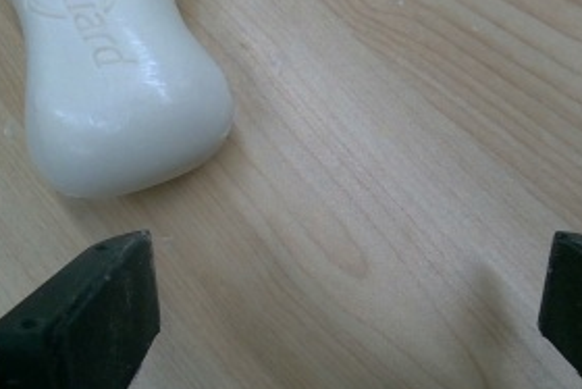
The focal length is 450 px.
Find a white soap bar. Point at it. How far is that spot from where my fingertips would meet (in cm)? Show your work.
Where the fingertips would meet: pixel (348, 254), depth ≈ 11.2 cm
White soap bar: pixel (127, 96), depth ≈ 10.1 cm
Ahead = object depth - fingertip depth = 10.1 - 11.2 = -1.1 cm
Right of the fingertips ≈ -5.0 cm
Down from the fingertips ≈ -3.6 cm
Total distance = sqrt(ahead^2 + right^2 + down^2) = sqrt((-1.1)^2 + (-5.0)^2 + (-3.6)^2) = 6.3 cm
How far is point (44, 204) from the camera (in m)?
0.127
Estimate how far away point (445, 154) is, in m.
0.124
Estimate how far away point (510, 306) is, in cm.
11.4
